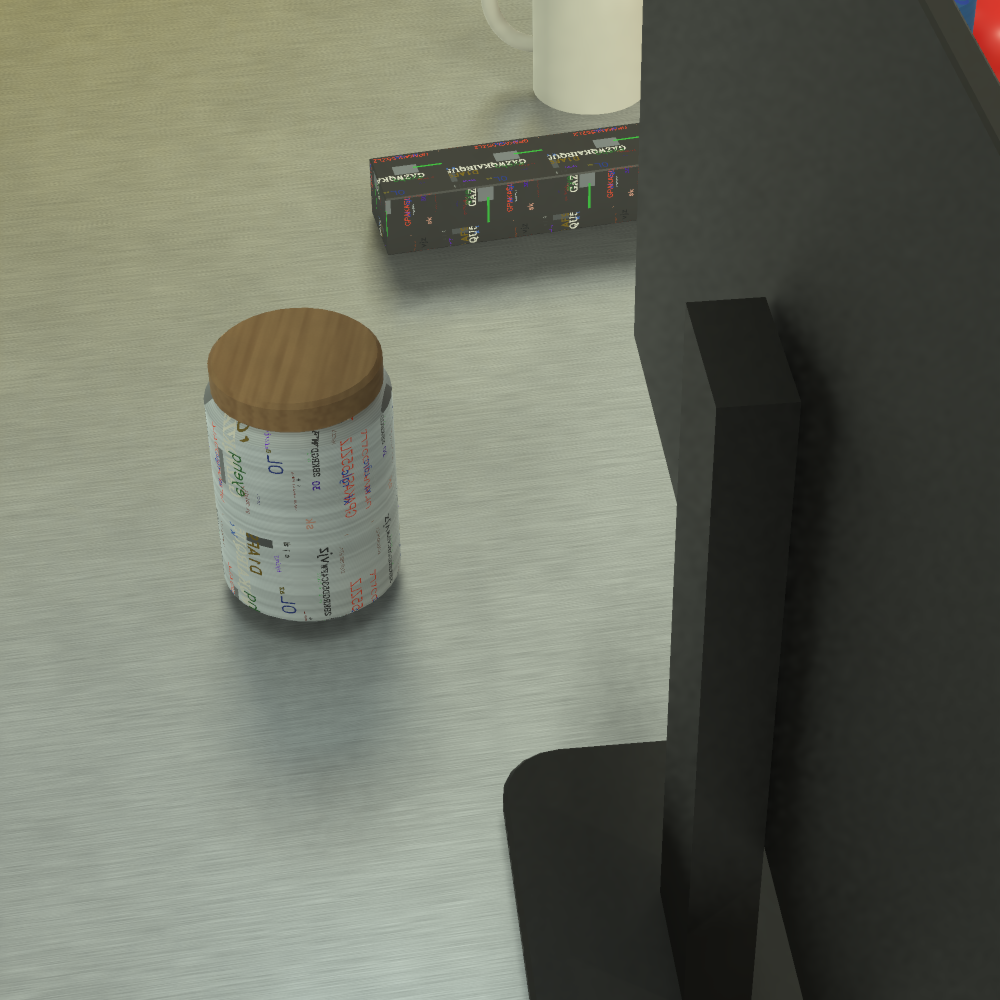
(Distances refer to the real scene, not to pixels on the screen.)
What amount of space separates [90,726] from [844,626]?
1.403ft

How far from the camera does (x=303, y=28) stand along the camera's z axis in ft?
4.787

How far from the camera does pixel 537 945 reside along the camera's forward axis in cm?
86.6

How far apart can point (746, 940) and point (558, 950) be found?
7.8 cm

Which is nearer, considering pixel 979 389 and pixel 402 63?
pixel 979 389

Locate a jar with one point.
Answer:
(303, 463)

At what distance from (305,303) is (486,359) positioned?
109mm

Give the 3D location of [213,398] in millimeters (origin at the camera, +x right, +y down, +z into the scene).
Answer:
(-120, -42, 972)

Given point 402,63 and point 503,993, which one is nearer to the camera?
point 503,993

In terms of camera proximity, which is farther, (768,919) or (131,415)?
(131,415)

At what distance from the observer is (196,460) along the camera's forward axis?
1115 mm

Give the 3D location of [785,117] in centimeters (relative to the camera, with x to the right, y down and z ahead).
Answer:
(8.3, -11.1, 67.5)

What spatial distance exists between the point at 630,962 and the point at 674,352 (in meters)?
0.240

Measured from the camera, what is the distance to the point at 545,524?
1074mm

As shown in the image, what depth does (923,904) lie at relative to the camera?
1.896 feet

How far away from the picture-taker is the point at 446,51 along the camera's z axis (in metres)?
1.433

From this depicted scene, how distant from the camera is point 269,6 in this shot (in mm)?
1483

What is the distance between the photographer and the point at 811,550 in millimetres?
684
